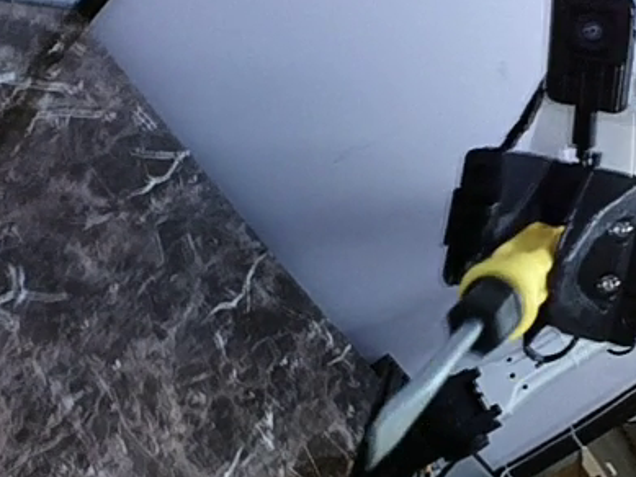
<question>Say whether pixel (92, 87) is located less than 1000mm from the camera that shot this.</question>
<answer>Yes</answer>
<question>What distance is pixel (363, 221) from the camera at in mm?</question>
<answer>787mm</answer>
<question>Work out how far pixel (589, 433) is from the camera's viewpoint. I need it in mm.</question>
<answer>768mm</answer>
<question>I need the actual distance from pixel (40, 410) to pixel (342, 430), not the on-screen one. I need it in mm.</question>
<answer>359mm</answer>
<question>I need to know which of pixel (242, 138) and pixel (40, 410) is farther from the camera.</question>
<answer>Pixel (242, 138)</answer>
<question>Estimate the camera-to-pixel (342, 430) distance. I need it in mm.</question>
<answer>603mm</answer>
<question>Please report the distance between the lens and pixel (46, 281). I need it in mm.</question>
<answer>410mm</answer>
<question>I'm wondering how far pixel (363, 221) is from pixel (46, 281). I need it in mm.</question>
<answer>473mm</answer>
